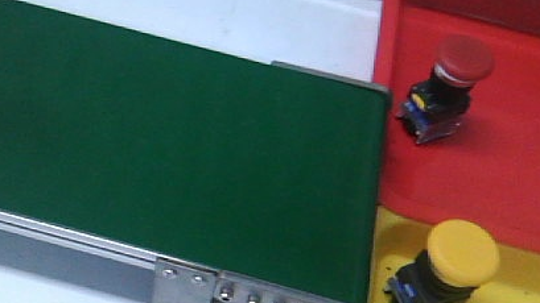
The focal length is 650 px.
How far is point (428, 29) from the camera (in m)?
0.539
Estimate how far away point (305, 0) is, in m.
0.546
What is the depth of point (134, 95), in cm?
38.5
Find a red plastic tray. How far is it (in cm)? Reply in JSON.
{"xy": [532, 167], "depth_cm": 47.1}
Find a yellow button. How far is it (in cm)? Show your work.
Location: (462, 249)
Edges: (428, 253), (498, 253)
Span in the image = 498 - 428 = 70 px
Actual span ≈ 3.6 cm
Depth = focal length · actual span / span in the image = 650 · 3.6 / 70 = 33.4 cm
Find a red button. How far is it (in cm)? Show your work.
Location: (465, 58)
Edges: (437, 59), (493, 59)
Span in the image = 493 - 437 = 56 px
Actual span ≈ 3.5 cm
Depth = focal length · actual span / span in the image = 650 · 3.5 / 56 = 40.6 cm
